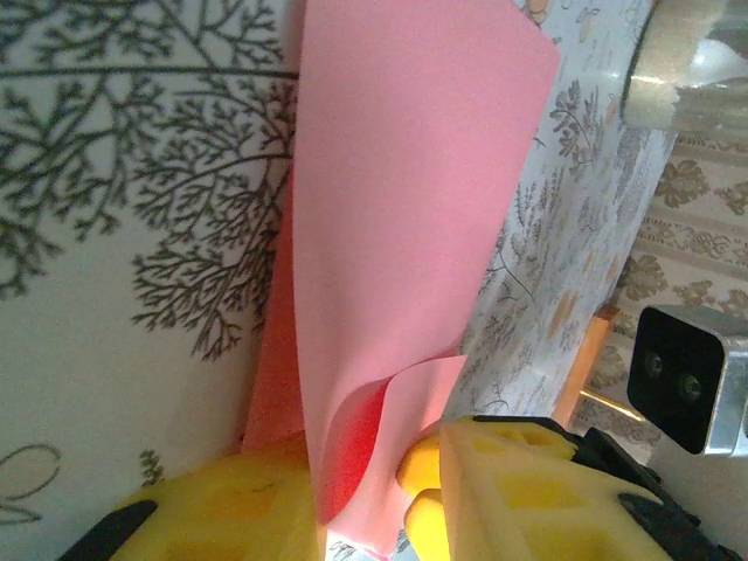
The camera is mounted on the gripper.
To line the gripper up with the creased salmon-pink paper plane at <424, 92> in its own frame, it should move 1 cm right and 7 cm up.
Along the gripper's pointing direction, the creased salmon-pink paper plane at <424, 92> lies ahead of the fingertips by 3 cm.
